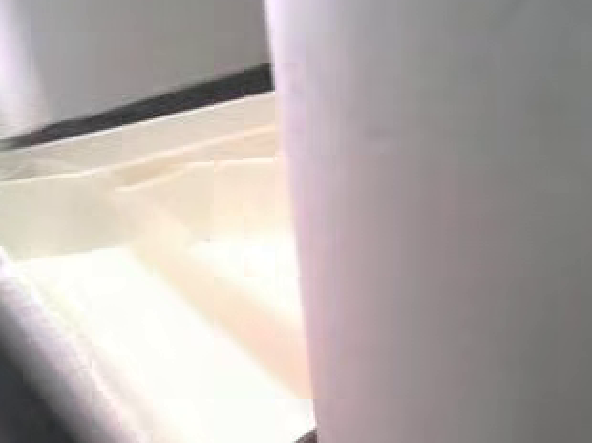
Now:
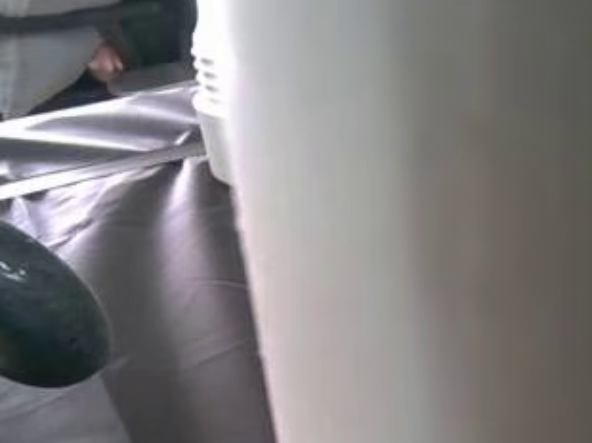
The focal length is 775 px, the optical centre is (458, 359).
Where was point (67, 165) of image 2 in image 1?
out of view
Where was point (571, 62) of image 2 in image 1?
out of view
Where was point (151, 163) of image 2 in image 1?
out of view
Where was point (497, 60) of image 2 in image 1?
out of view
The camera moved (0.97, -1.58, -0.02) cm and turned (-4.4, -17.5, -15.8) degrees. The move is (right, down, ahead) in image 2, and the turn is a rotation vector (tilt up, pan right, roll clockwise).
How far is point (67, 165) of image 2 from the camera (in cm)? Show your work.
Match in image 1: out of view, so can't triangulate
Depth by eye: about 37.7 cm
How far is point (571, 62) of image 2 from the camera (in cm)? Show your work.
Match in image 1: out of view, so can't triangulate
Depth by eye: about 4.2 cm
